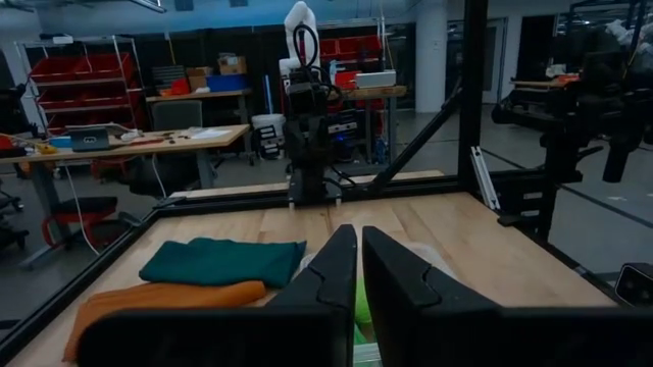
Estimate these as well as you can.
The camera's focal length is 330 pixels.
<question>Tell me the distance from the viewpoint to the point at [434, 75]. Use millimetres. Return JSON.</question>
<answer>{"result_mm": 5076}</answer>
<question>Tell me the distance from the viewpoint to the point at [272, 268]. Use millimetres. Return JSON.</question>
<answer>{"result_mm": 492}</answer>
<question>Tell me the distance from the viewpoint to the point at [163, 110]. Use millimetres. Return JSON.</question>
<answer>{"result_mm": 2864}</answer>
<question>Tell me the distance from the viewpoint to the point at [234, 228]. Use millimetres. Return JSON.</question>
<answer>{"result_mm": 690}</answer>
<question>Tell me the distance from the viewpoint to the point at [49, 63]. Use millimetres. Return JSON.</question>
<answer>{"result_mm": 3820}</answer>
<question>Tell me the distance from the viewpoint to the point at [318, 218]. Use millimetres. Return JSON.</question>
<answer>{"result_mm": 703}</answer>
